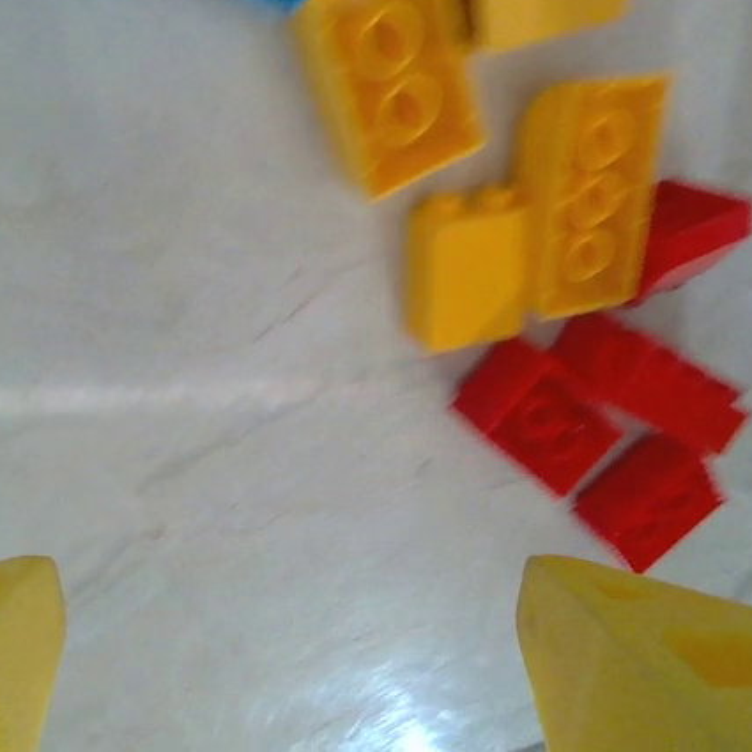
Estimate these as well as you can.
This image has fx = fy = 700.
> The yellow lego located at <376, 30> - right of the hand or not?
Yes
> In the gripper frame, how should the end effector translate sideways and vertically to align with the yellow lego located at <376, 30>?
1.9 cm to the right, then 6.5 cm up
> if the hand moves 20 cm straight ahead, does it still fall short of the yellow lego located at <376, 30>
No
